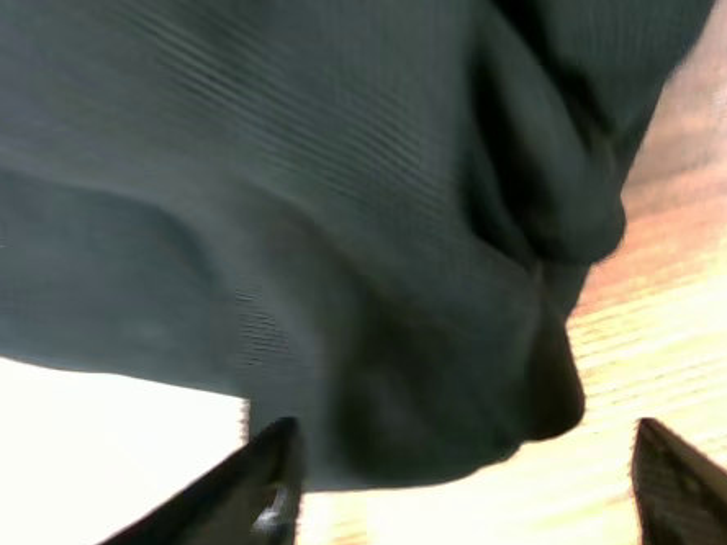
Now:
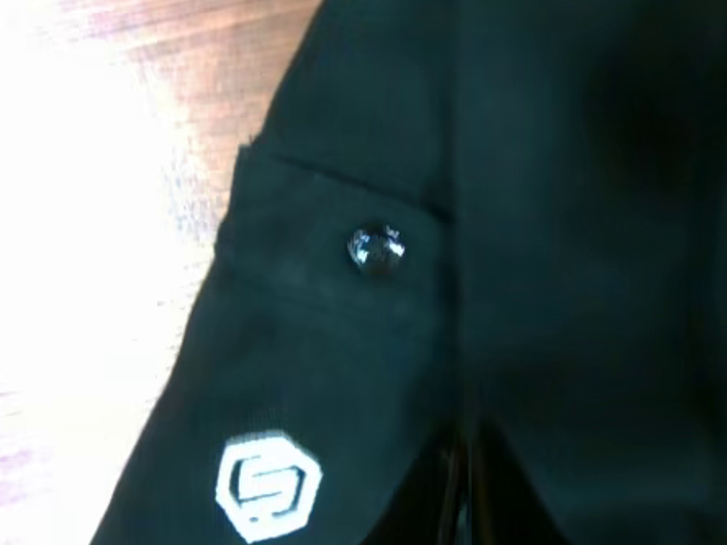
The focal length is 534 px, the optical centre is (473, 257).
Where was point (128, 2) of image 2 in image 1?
out of view
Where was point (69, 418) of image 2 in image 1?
out of view
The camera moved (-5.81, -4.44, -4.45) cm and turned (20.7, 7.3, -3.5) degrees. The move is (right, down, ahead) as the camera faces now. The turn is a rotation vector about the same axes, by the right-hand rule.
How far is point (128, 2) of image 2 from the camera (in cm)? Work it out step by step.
Match in image 1: out of view, so can't triangulate
Depth ~ 13.2 cm
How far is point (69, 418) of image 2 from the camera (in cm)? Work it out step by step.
Match in image 1: out of view, so can't triangulate
Depth ~ 15.6 cm
